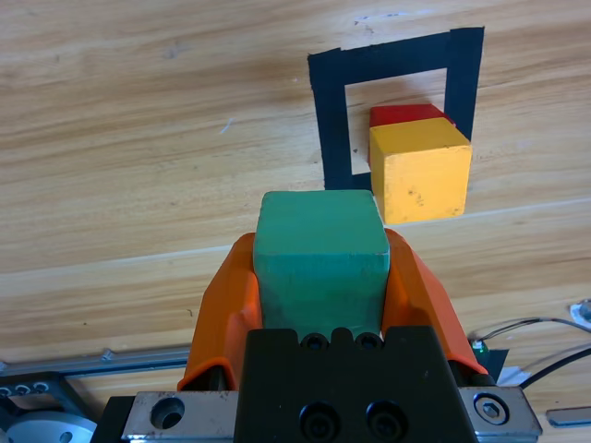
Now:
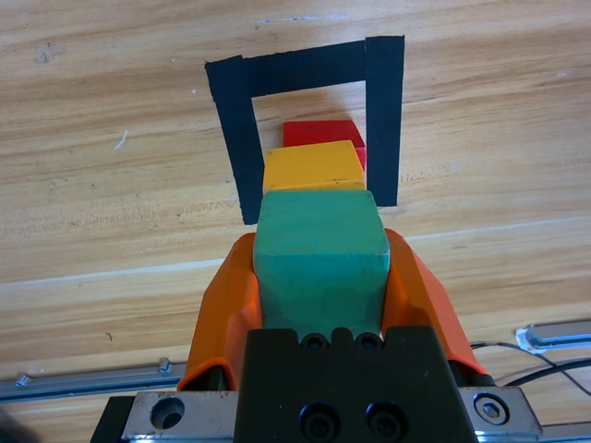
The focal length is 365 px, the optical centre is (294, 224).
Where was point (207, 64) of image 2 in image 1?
[309, 56]
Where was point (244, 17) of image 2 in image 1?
[346, 15]
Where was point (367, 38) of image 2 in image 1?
[451, 30]
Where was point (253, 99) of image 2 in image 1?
[346, 86]
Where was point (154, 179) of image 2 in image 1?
[251, 161]
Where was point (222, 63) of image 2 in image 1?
[322, 55]
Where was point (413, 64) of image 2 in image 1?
[490, 51]
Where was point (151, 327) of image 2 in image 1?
hidden
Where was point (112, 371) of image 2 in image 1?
[188, 347]
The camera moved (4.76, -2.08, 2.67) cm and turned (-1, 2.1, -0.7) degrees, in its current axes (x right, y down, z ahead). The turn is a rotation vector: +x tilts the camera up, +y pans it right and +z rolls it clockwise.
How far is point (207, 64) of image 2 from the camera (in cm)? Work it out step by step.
In image 1: (309, 56)
Lens distortion: small
Without the rotation = (309, 56) rotated by (1, -2.1, 0.7) degrees = (298, 48)
Parallax in x = 298 - 207 = 91 px
Pixels from centre = 298 - 294 = 4 px
Depth = (focal length * move right - pixels from centre * move ahead) / parallax = (365 * 4.76 - 4 * 2.67) / 91 = (1737.4 - 10.68) / 91 = 1726.72 / 91 = 19.0 cm
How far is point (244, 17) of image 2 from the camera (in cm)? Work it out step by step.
In image 1: (346, 15)
Lens distortion: small
Without the rotation = (346, 15) rotated by (1, -2.1, 0.7) degrees = (335, 8)
Parallax in x = 335 - 244 = 91 px
Pixels from centre = 335 - 294 = 41 px
Depth = (focal length * move right - pixels from centre * move ahead) / parallax = (365 * 4.76 - 41 * 2.67) / 91 = (1737.4 - 109.47) / 91 = 1627.93 / 91 = 17.9 cm
